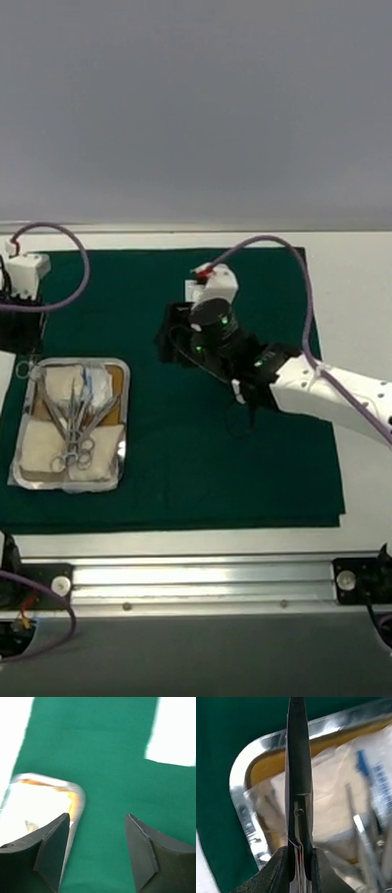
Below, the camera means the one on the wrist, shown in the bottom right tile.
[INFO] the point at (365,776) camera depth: 0.241m
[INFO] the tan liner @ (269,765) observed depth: 0.251m
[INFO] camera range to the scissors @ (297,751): 0.124m
